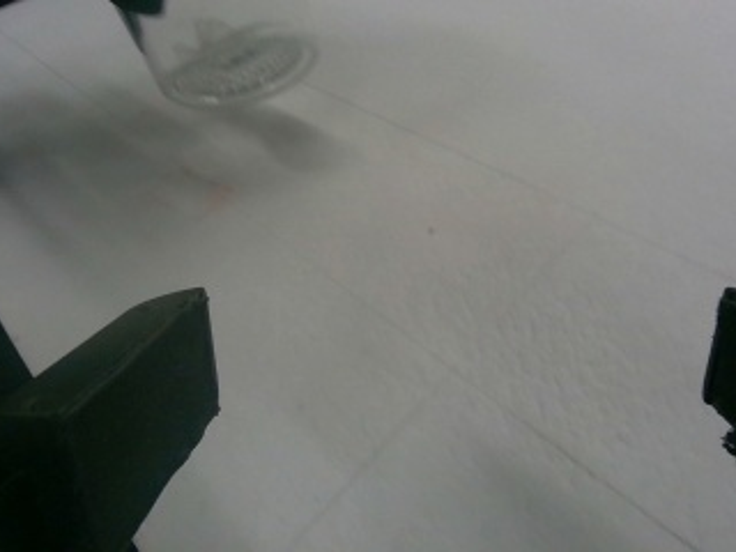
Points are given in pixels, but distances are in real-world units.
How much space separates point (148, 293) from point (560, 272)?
0.18 m

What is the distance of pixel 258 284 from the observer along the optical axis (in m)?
0.22

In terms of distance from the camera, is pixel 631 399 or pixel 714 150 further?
pixel 714 150

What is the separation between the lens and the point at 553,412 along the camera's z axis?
162 mm

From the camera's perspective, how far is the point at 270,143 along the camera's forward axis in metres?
0.28

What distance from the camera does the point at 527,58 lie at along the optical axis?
11.45 inches

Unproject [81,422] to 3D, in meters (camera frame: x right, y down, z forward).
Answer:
(-0.033, 0.017, 0.060)

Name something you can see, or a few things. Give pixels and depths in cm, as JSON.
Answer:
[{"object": "container", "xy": [233, 63], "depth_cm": 34.6}]

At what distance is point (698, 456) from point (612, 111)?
17.7 centimetres

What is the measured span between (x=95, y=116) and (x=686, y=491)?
37.2cm

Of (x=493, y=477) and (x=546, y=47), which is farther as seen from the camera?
(x=546, y=47)

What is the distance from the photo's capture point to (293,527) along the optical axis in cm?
15.8

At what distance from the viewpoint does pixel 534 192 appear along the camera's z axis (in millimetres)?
223

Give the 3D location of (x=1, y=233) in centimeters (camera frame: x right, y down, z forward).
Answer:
(-19.0, -2.2, 27.8)

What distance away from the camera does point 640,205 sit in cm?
20.7

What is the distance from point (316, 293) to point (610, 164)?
0.15 metres

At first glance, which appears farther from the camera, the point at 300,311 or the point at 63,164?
the point at 63,164

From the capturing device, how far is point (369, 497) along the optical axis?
0.16 m
